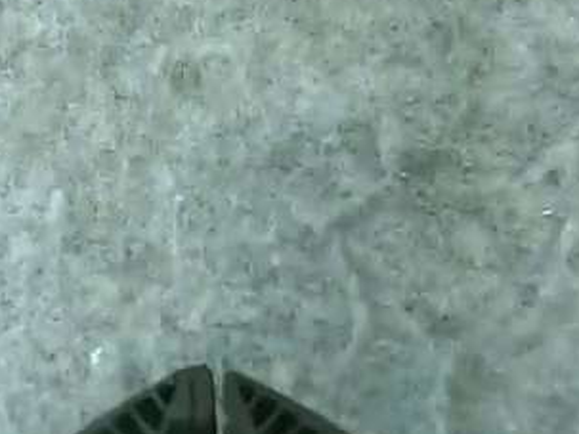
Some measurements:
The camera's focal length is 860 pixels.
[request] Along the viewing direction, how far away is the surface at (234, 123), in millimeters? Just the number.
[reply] 168
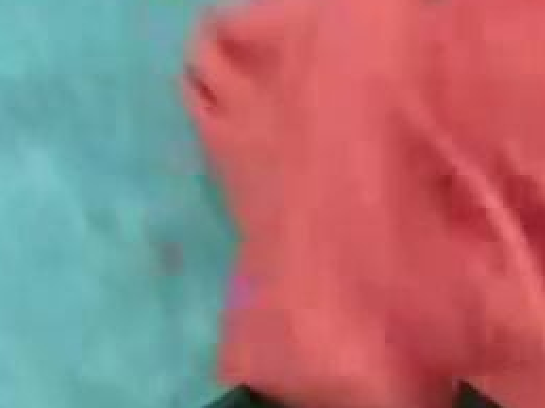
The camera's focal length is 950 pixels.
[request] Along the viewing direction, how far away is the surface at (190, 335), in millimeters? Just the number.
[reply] 168
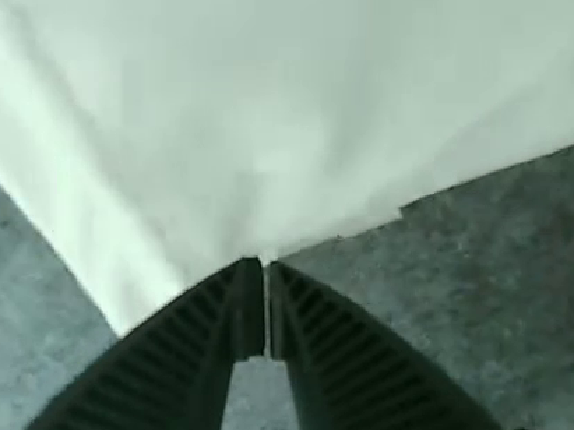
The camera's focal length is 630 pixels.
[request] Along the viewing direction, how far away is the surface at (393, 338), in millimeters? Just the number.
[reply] 107
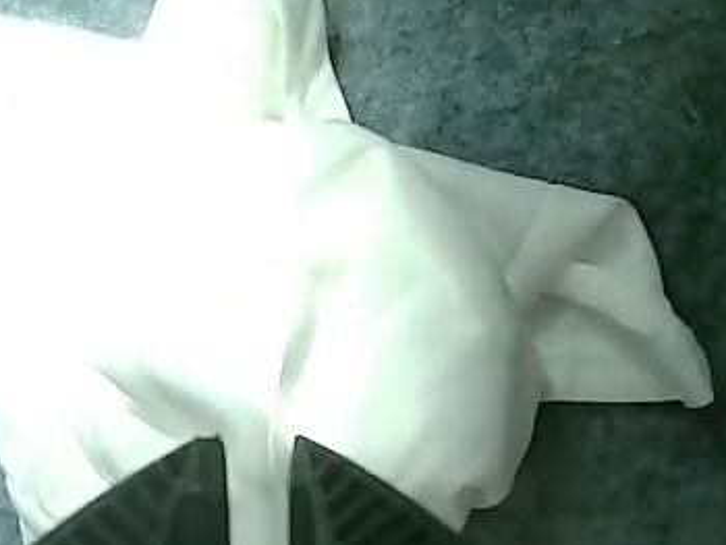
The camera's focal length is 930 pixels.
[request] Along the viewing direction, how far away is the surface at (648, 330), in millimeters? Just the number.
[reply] 250
